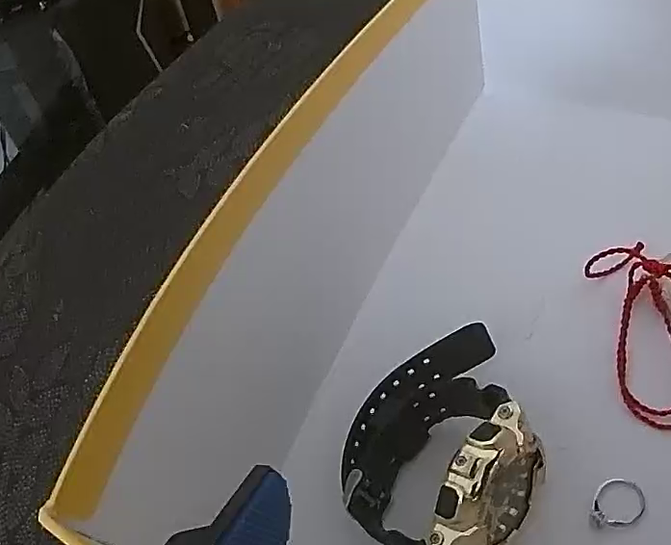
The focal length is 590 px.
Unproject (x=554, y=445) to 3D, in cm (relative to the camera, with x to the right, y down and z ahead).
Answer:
(8.0, 6.5, 20.2)

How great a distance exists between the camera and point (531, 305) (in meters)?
0.240

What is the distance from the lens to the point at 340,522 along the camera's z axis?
205 mm

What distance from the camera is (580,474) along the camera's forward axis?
0.192 m

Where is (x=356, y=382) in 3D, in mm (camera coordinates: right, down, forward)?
(8, 45, 240)

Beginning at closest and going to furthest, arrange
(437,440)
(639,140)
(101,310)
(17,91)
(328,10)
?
(437,440) → (639,140) → (101,310) → (328,10) → (17,91)

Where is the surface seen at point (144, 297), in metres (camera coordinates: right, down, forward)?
(-0.104, 0.012, 0.306)

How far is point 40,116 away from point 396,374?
1060mm

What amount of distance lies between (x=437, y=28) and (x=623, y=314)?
0.520ft

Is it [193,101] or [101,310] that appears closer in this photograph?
[101,310]

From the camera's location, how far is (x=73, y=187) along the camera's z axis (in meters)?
0.391

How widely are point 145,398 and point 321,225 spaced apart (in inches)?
3.76

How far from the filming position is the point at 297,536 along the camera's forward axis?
0.675 feet

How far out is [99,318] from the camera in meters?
0.307

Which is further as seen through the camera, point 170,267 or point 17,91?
point 17,91

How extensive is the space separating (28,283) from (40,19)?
0.685 meters

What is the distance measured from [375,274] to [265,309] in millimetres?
83

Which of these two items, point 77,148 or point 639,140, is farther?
point 77,148

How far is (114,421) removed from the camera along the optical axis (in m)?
0.140

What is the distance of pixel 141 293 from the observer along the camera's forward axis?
309 mm

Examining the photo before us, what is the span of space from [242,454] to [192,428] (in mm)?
33

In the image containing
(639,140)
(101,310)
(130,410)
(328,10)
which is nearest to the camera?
(130,410)

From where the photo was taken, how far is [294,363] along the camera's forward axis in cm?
21.9
